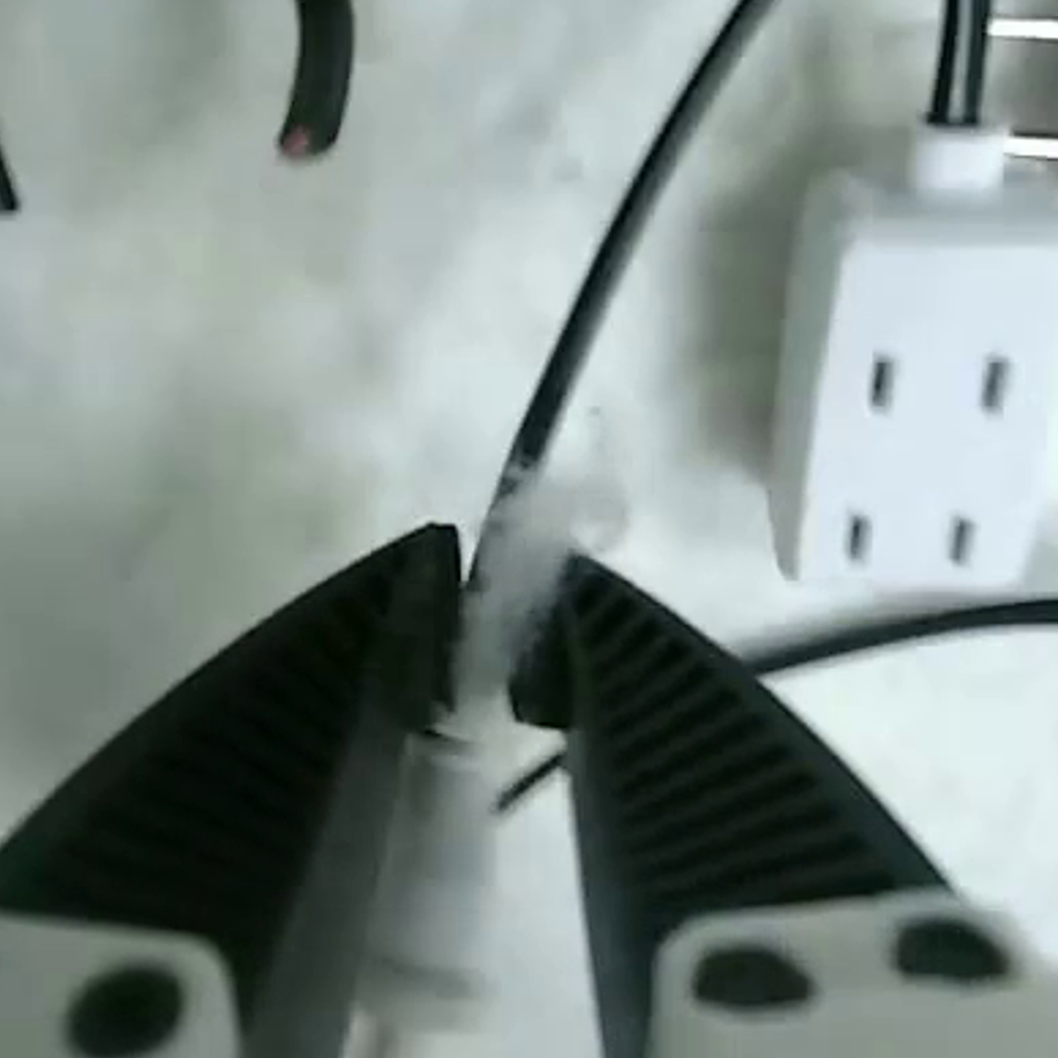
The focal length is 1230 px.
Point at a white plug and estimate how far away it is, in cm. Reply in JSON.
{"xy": [925, 304], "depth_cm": 12.6}
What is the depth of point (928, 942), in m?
0.075
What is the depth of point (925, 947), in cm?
7.5
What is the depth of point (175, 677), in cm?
17.9
